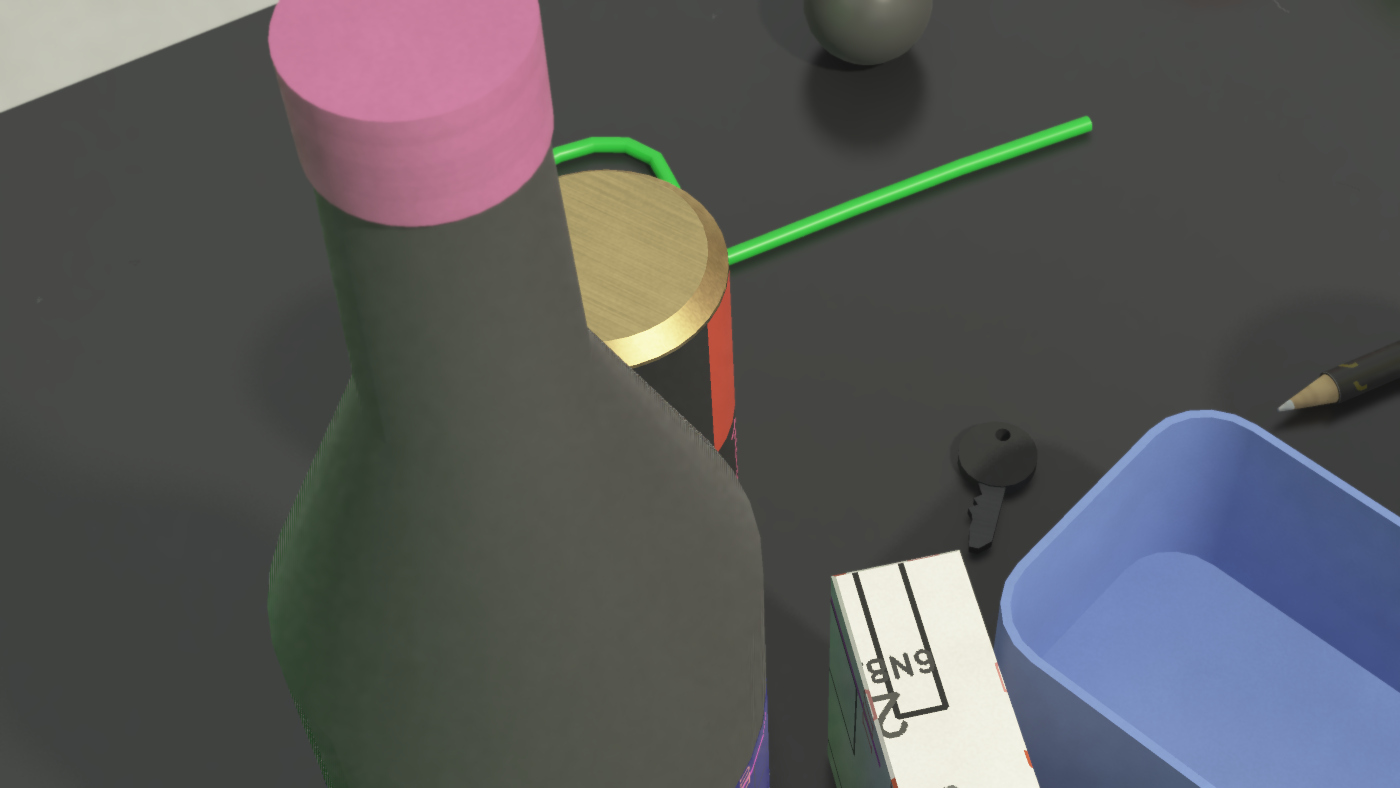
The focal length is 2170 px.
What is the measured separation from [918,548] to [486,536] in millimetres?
277

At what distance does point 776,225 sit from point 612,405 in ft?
1.076

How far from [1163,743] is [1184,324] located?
0.130 meters

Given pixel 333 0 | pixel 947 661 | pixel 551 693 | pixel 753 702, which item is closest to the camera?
pixel 333 0

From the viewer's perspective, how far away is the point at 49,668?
0.539 metres

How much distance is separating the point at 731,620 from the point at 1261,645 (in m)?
0.248

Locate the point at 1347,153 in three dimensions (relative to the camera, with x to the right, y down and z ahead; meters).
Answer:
(0.187, -0.069, 0.624)

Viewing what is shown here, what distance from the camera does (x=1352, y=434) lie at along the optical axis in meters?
0.566

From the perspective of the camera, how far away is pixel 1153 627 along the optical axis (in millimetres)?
530

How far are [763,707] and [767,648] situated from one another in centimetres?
18.0

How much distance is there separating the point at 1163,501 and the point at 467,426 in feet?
0.942

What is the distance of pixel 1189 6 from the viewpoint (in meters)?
0.662

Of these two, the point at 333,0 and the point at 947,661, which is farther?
the point at 947,661

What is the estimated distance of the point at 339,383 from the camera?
1.930ft

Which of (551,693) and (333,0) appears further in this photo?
(551,693)

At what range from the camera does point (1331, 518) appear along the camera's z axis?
493mm

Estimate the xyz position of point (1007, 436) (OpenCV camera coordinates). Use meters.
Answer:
(0.081, 0.011, 0.568)

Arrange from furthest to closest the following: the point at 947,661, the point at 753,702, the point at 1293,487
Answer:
the point at 1293,487, the point at 947,661, the point at 753,702

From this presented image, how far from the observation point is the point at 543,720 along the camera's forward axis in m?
0.303

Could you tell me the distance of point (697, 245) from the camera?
1.434 ft

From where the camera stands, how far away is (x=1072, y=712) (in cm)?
46.2

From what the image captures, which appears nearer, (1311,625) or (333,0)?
(333,0)

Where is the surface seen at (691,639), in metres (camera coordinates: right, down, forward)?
(-0.001, 0.035, 0.311)
